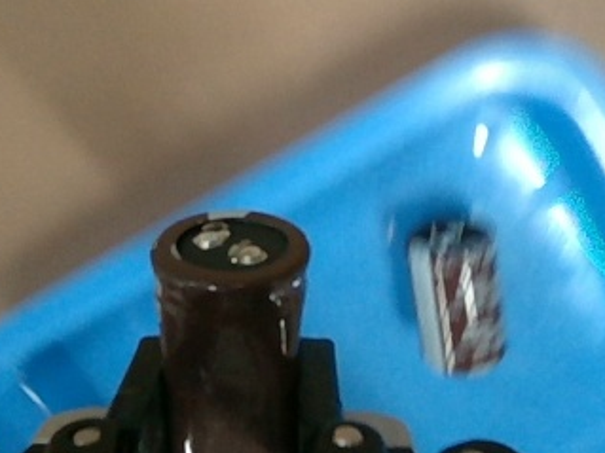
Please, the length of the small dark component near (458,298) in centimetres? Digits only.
5.2
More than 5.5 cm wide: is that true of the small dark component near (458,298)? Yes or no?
No.
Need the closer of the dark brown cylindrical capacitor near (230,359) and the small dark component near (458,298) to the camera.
dark brown cylindrical capacitor
